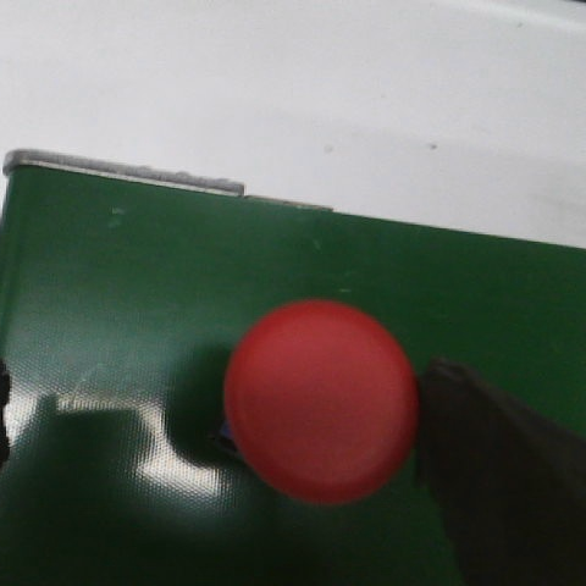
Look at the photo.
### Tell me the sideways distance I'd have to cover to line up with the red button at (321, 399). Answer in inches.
0.8 inches right.

